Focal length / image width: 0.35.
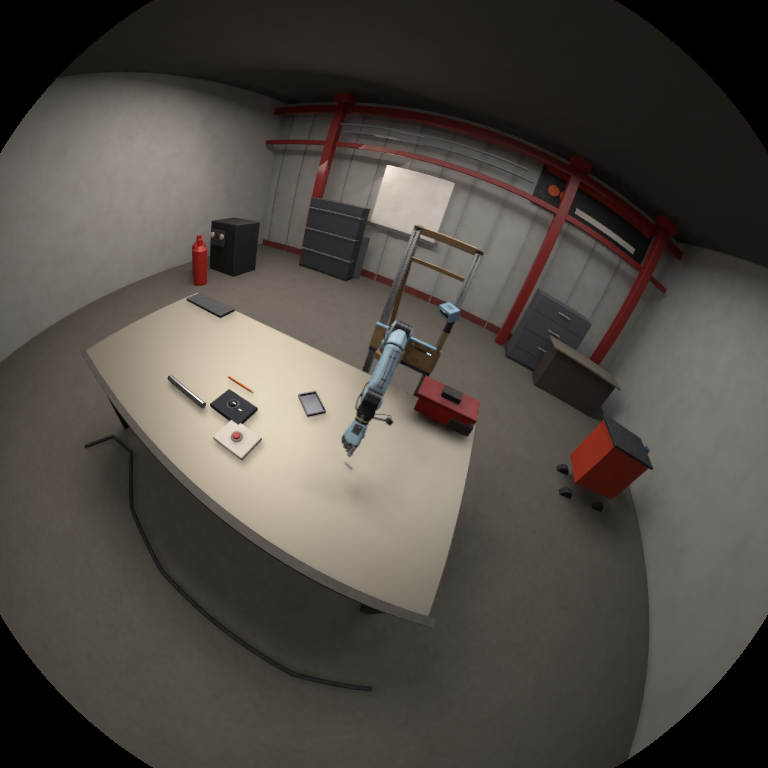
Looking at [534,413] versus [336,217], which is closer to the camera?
[534,413]

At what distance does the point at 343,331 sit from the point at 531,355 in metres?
3.287

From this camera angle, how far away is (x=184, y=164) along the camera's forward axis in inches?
111.79

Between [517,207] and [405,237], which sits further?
[405,237]

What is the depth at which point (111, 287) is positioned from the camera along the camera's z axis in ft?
9.287

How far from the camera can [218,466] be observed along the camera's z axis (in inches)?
38.30

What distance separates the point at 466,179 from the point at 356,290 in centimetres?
310.1

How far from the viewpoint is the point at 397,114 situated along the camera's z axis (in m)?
3.137

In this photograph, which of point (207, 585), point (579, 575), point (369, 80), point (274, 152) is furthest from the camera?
point (274, 152)

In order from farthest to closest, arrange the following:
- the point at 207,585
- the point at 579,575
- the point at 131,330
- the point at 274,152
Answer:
the point at 274,152 > the point at 579,575 > the point at 131,330 > the point at 207,585

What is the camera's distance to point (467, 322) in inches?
208.13

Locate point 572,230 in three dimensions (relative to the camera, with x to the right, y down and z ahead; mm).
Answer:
(3530, -2875, 3614)

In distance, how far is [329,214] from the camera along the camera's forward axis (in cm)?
449.8

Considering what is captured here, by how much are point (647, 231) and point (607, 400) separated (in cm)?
349.8

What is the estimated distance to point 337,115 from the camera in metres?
3.314

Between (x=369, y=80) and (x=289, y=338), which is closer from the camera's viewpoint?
(x=289, y=338)

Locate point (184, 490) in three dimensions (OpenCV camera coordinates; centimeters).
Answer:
(-143.3, 76.5, 146.5)

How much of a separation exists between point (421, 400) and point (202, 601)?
6.092 ft

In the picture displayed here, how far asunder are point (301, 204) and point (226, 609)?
7094 millimetres

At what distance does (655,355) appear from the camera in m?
3.070

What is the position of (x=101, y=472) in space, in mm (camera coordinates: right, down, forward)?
(-2228, 698, 1201)

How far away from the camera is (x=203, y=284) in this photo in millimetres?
3705

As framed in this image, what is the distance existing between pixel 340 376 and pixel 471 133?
4.737m
